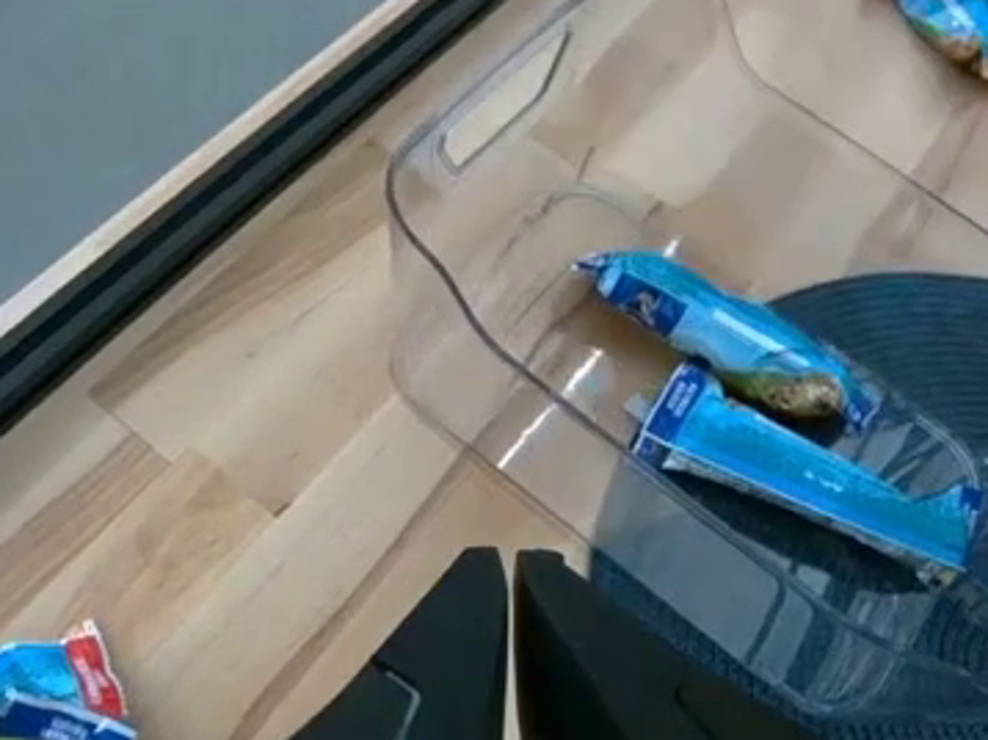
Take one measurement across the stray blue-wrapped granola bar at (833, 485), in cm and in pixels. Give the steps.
True span ≈ 12.6 cm
Endpoints: (652, 406), (968, 544)
Span in pixels = √((968 - 652)² + (544 - 406)²) = 345 px
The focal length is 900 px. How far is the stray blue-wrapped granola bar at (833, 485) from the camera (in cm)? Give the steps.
Depth = focal length · true span / span in pixels = 900 · 12.6 / 345 = 32.9 cm
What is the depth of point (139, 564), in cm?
31.3
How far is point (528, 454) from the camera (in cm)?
35.2
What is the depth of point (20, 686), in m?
0.273
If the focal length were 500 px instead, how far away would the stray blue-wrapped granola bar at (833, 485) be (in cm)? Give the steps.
Depth = focal length · true span / span in pixels = 500 · 12.6 / 345 = 18.3 cm
